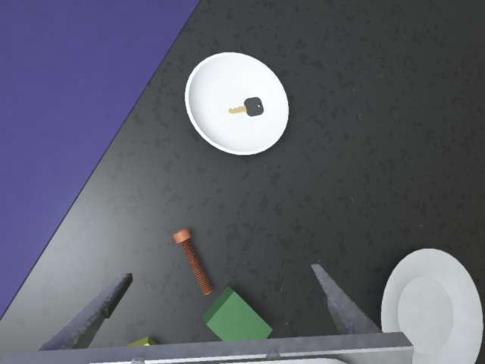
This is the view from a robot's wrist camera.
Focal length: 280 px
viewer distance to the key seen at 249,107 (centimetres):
31.2
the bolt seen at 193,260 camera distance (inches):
10.5
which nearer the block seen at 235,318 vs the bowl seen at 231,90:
block
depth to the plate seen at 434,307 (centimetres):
35.1
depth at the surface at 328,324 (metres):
0.309
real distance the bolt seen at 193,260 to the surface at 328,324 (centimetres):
17.0
